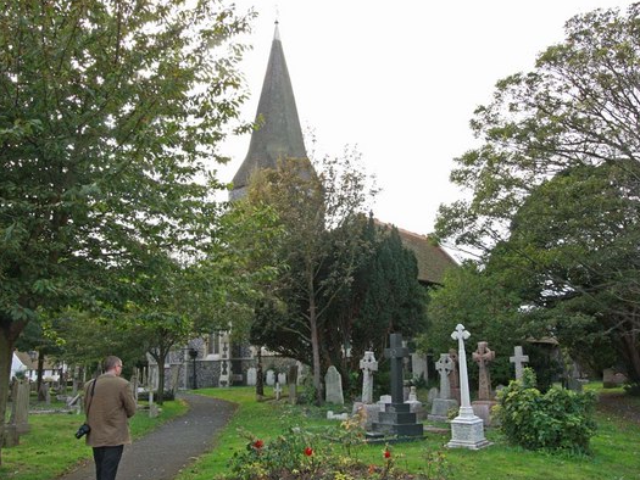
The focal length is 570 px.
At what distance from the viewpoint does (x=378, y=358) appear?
2409 centimetres

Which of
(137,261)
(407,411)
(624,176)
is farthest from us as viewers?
(624,176)

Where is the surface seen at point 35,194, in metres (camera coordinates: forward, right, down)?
(7.46, -3.66, -0.59)

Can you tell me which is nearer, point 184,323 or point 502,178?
point 184,323

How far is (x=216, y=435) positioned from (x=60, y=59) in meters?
9.76

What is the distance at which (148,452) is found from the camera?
11.6 m

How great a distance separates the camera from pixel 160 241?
887 centimetres

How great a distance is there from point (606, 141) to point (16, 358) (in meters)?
46.8

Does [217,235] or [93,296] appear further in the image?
[217,235]

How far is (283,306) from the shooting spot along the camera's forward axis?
1909 centimetres

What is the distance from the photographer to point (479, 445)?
34.8 feet

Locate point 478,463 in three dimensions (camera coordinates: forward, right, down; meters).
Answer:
(9.03, 2.52, 3.56)

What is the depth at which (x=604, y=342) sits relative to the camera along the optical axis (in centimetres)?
2507

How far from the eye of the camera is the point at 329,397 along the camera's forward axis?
797 inches

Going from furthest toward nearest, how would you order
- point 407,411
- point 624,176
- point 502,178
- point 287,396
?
point 287,396, point 502,178, point 624,176, point 407,411

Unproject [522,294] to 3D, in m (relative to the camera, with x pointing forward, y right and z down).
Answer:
(22.35, 7.96, 2.14)

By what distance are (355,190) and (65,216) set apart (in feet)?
44.3

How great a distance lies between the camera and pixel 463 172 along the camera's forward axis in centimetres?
2141

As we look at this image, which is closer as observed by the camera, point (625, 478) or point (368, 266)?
point (625, 478)

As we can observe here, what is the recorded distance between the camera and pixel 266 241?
42.5 ft

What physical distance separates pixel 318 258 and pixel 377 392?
20.7 feet

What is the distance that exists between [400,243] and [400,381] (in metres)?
12.7

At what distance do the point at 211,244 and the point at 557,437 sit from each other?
22.8 feet
